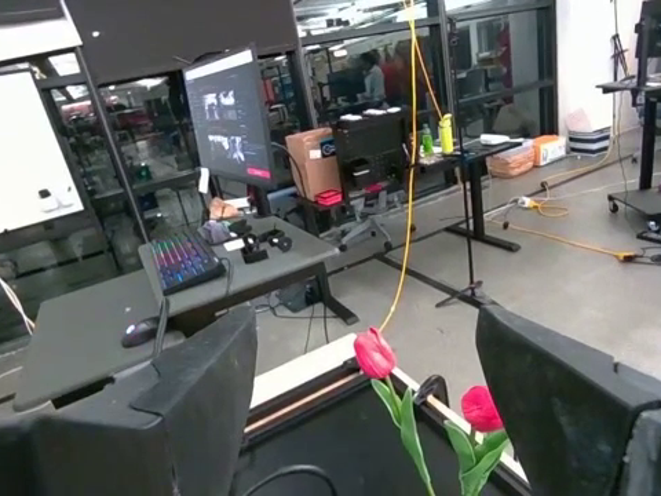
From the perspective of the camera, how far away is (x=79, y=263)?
340.9 cm

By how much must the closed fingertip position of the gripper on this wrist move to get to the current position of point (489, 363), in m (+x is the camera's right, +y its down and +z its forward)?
(0.023, 0.007, -0.011)

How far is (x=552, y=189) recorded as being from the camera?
441.7 centimetres

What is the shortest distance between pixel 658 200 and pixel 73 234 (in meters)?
4.378

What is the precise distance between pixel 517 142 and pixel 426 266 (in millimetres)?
1075

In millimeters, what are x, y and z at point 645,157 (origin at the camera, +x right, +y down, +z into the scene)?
(2466, -707, 3442)

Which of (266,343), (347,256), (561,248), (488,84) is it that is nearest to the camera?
(266,343)

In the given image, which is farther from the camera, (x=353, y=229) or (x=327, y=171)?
(x=353, y=229)

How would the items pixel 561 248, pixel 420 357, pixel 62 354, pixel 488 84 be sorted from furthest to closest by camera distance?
pixel 488 84
pixel 561 248
pixel 420 357
pixel 62 354

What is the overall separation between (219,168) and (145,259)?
36.1cm

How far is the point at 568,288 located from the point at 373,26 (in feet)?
9.824

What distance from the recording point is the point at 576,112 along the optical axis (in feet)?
16.837

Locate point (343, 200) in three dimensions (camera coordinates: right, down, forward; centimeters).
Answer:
(7.7, -27.1, 255.3)

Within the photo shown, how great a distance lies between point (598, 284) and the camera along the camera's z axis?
265.4cm

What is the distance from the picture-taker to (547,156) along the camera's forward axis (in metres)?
5.141

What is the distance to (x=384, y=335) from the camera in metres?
2.561

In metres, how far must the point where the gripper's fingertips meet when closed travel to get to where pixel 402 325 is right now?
2.585

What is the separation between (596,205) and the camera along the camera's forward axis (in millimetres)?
3785

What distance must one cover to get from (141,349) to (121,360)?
0.154ft

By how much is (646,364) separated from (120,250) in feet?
11.381

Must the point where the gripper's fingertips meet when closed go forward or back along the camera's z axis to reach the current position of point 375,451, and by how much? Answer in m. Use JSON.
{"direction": "forward", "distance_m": 0.598}

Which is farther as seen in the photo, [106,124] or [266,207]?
[106,124]

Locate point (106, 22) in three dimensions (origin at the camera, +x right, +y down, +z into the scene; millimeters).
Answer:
(-1557, -1568, 3099)

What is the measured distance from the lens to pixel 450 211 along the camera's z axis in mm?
4404

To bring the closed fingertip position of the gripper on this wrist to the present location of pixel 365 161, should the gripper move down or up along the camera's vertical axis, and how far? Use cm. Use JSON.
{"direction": "up", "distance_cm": 50.6}

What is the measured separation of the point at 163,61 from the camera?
10.915 ft

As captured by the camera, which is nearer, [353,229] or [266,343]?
[266,343]
